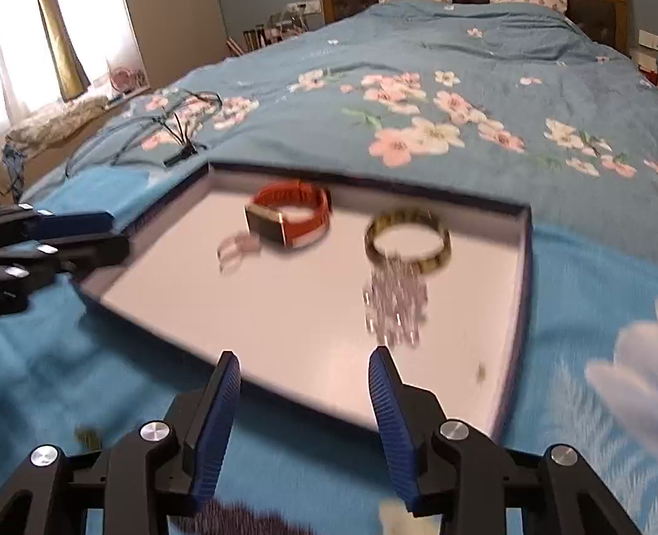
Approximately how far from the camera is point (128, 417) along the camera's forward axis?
0.628 feet

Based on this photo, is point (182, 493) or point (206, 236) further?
point (206, 236)

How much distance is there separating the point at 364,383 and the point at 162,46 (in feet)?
8.922

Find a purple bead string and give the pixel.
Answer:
(257,524)

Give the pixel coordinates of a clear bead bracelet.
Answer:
[392, 300]

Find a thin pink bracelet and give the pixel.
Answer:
(238, 250)

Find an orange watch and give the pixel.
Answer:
(294, 213)

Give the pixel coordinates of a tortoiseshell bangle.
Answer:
[409,215]

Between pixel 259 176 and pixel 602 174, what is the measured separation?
20.71 inches

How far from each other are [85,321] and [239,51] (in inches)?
115.19

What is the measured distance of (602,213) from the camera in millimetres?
397

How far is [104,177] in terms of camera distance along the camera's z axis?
0.454 metres

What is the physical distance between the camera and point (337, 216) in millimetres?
310

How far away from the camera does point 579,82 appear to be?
84.0 cm

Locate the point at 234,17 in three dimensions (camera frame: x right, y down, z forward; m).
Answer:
(-0.689, -1.926, 2.404)

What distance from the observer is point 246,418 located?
0.188 metres

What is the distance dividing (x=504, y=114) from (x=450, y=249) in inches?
22.75

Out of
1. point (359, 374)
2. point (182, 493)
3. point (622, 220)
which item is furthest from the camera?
point (622, 220)

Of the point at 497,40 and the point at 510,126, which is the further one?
the point at 497,40

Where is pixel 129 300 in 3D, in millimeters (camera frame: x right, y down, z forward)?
(-154, 26, 265)

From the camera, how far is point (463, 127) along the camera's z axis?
0.560m

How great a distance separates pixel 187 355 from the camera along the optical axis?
0.195m
